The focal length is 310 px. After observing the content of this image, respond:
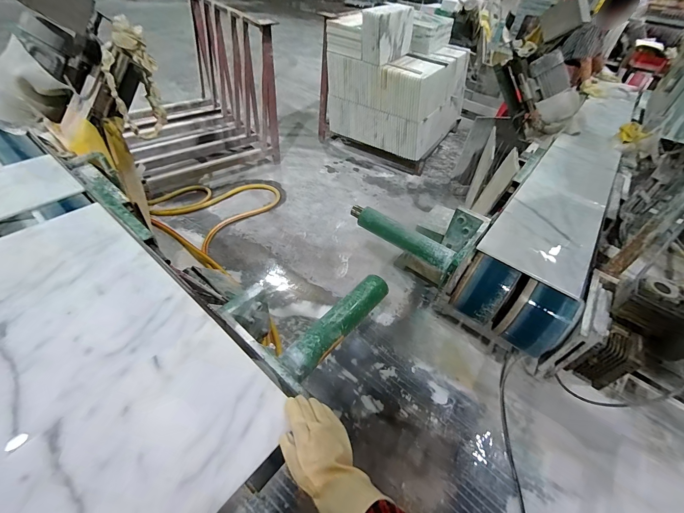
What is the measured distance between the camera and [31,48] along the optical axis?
1.107m

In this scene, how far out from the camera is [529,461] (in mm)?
1246

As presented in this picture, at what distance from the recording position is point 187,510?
18.63 inches

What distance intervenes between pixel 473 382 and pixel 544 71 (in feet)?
5.522

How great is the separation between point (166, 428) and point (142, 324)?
244mm

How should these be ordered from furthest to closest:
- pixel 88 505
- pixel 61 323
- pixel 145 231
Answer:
pixel 145 231 > pixel 61 323 > pixel 88 505

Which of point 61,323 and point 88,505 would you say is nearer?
point 88,505

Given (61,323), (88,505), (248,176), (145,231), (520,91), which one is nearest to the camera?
(88,505)

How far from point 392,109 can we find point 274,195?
1.132m

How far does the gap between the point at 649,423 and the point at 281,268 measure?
6.246 ft

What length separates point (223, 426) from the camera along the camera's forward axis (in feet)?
1.822

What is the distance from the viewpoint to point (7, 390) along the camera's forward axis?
0.551 meters

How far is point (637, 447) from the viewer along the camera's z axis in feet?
4.320

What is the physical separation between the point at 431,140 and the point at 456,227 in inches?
65.19

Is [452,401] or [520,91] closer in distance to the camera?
[452,401]

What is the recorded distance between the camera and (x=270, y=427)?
0.559m

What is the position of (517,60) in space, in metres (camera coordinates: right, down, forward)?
(1.001, -1.121, 1.753)

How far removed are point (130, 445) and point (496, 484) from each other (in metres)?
1.276

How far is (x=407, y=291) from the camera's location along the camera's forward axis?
178.5cm

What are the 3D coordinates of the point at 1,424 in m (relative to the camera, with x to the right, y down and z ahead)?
(-0.569, 0.281, 0.514)

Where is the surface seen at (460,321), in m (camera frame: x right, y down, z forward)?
(0.644, 0.355, 1.677)

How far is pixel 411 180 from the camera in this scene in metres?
2.609

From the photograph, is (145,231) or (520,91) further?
(520,91)
